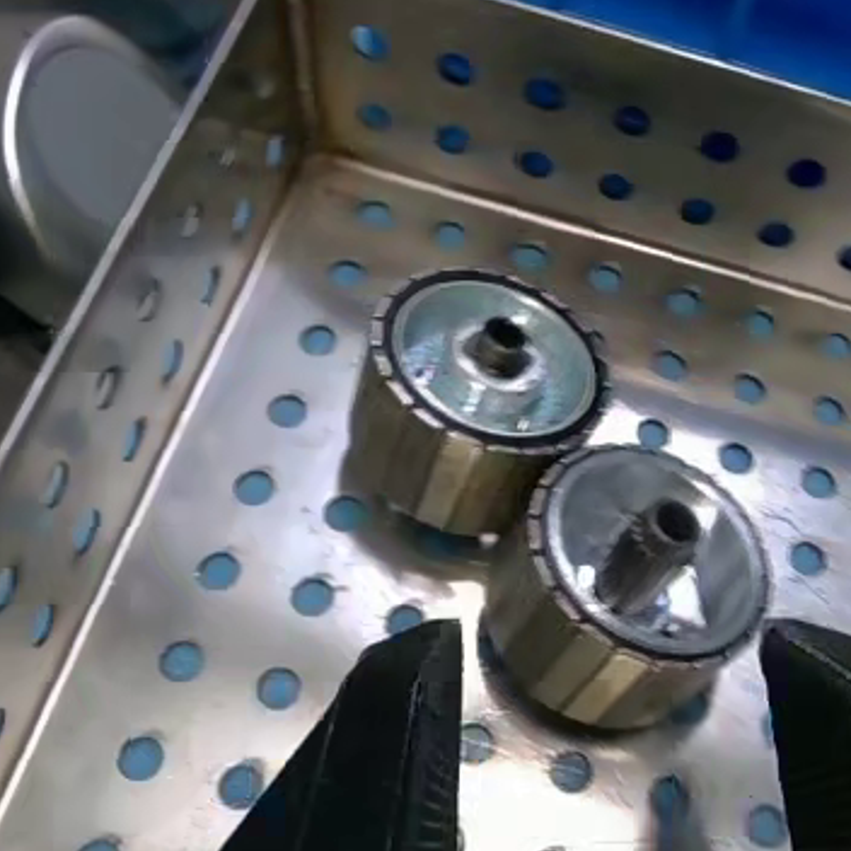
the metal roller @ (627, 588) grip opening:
30 millimeters
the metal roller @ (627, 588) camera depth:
114 millimeters
